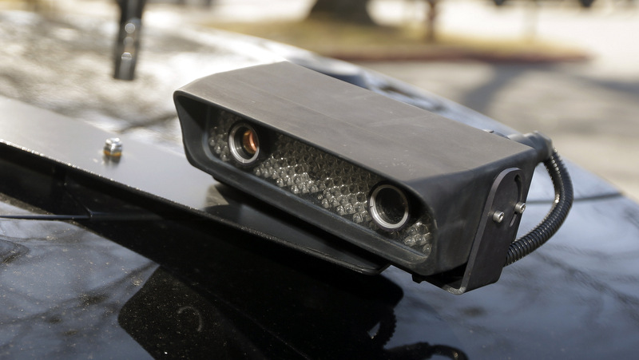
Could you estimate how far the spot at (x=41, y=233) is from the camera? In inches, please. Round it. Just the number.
24
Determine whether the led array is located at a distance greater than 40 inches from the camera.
No.
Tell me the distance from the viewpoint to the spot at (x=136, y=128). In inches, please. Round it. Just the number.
31
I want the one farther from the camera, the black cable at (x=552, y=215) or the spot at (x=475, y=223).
black cable at (x=552, y=215)
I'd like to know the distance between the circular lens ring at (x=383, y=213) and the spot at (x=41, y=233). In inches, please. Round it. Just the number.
7
